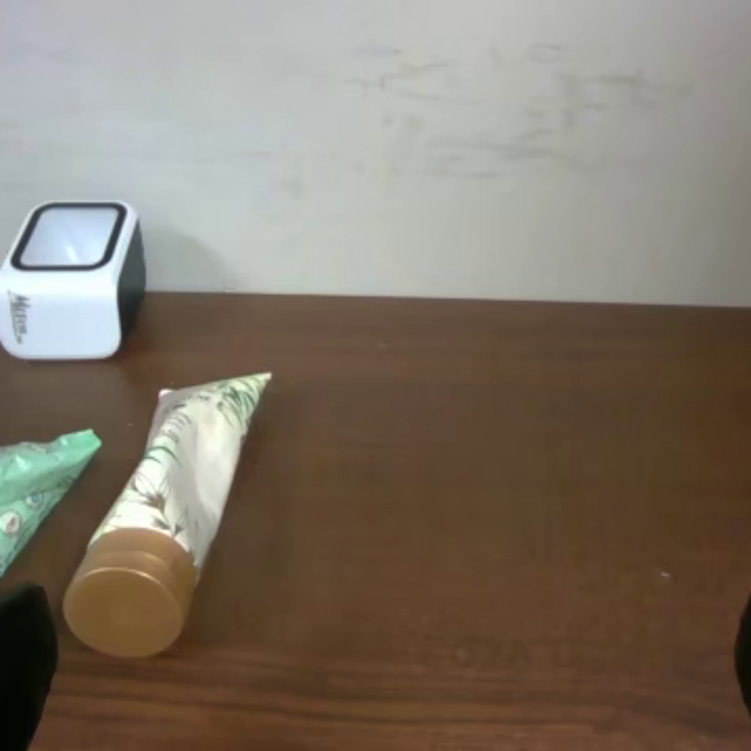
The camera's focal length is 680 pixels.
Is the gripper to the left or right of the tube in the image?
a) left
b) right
b
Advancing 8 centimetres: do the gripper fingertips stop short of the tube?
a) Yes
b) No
a
